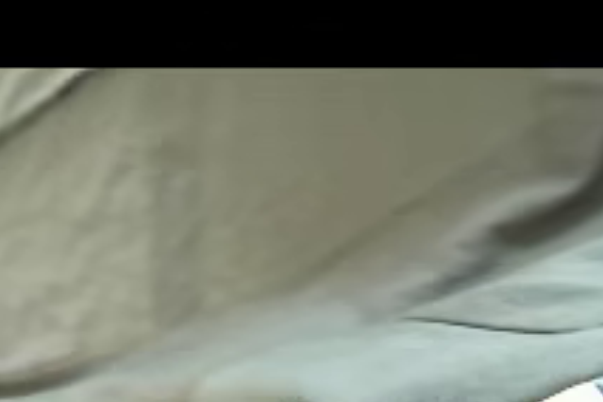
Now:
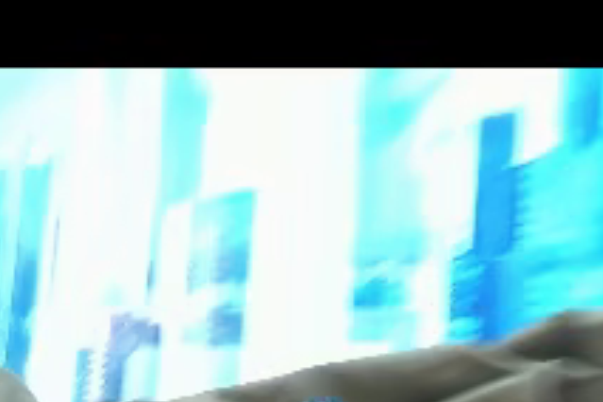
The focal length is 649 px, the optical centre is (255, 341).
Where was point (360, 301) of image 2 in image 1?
out of view
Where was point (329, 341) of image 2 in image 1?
out of view
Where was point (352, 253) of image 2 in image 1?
out of view
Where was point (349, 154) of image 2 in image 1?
out of view
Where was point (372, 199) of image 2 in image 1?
out of view
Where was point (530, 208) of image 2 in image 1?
out of view
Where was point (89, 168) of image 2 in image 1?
out of view
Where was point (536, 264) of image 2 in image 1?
out of view
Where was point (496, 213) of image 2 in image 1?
out of view
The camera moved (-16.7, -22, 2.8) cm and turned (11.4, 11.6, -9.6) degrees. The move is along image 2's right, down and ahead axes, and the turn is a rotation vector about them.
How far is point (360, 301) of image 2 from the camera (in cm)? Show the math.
In image 1: out of view, so can't triangulate
Depth by eye ≈ 41.5 cm
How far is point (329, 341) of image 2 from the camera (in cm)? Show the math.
In image 1: out of view, so can't triangulate
Depth by eye ≈ 42.0 cm
